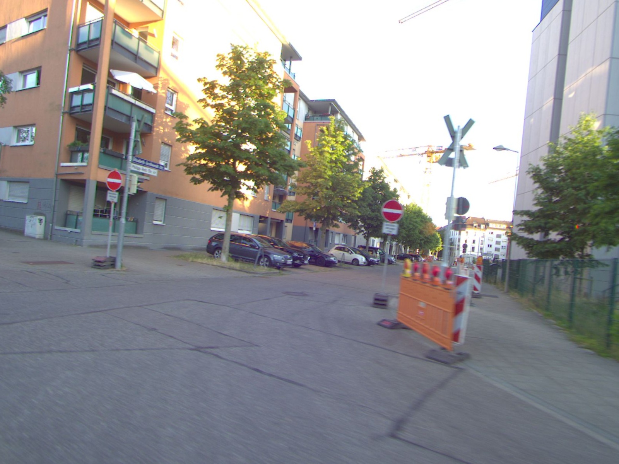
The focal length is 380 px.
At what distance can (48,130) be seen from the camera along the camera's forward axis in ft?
62.6

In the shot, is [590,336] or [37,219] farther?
[37,219]

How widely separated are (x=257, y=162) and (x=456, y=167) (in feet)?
28.4

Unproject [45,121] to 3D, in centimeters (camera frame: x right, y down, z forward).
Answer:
(-1274, -512, 1930)

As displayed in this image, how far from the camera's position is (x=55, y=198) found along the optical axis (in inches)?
715

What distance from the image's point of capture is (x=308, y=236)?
145 ft

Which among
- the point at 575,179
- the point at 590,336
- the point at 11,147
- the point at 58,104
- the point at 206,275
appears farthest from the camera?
the point at 11,147

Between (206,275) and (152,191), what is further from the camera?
(152,191)

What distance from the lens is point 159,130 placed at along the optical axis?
66.2ft

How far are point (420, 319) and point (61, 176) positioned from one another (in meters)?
17.9

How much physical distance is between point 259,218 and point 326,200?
6585 millimetres

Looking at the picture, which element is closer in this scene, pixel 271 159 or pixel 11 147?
pixel 271 159

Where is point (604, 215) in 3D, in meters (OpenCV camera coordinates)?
(9.66, -0.53, 12.04)

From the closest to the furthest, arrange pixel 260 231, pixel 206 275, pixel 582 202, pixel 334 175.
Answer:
pixel 206 275 → pixel 582 202 → pixel 334 175 → pixel 260 231

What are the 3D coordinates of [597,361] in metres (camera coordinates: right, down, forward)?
(4.86, 2.10, 6.15)

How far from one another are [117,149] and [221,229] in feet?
25.6

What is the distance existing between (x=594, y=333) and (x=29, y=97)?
997 inches

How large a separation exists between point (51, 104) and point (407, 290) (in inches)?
775

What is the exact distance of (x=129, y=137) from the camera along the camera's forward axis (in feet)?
67.1

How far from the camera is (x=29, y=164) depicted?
783 inches

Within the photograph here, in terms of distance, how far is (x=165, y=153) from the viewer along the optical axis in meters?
20.8

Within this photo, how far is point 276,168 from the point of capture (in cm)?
1682

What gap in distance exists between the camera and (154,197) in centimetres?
2017
